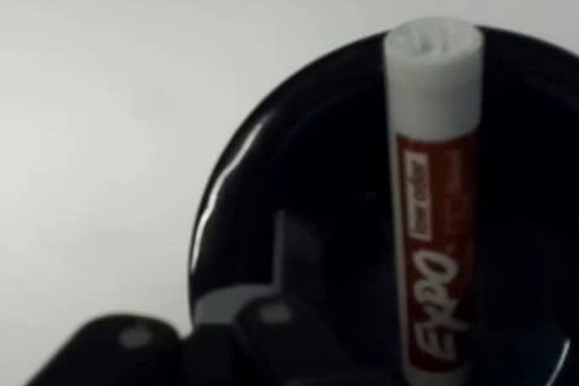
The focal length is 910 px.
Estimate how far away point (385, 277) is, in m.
0.206
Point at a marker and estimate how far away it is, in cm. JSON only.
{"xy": [435, 213], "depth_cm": 18.0}
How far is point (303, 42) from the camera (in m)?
0.283
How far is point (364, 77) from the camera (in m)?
0.182
